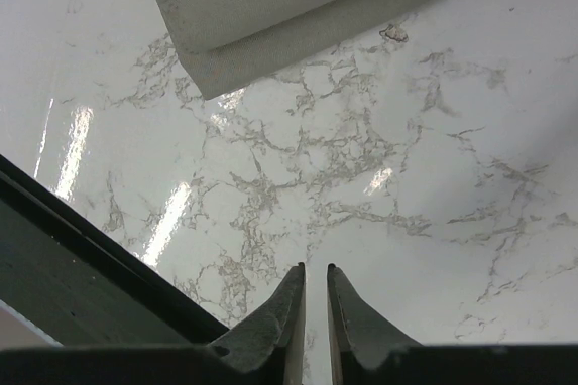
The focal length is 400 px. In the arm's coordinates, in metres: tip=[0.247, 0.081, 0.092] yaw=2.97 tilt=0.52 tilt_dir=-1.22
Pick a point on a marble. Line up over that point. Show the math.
Marble: pixel (451, 155)
Spot straight below the gripper: (357, 200)
Gap right in the picture ≈ 0.047 m
Gap up in the picture ≈ 0.029 m
Picture right, in the arm's axes = (cos(yaw), sin(yaw)) = (cos(2.97), sin(2.97)) = (-0.985, 0.171)
Picture up, in the arm's axes = (-sin(yaw), cos(yaw)) = (-0.171, -0.985)
Move = gap right × picture right + gap up × picture up = 0.047 × (-0.985, 0.171) + 0.029 × (-0.171, -0.985) = (-0.051, -0.021) m
Target = tip + move = (0.247, 0.081) + (-0.051, -0.021) = (0.196, 0.060) m
Length of the move = √((-0.051)² + (-0.021)²) = 0.055 m
Lined up before the move (within 0.02 m)? 0.055 ≥ 0.02, so no
